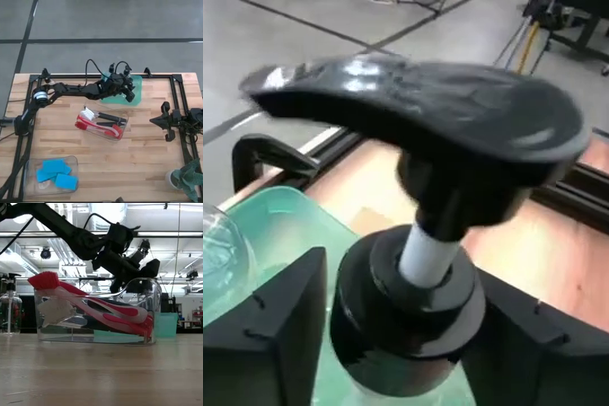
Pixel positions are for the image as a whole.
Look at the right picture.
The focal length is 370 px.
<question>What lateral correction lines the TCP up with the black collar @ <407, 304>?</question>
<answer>Right: 0.1 cm.</answer>
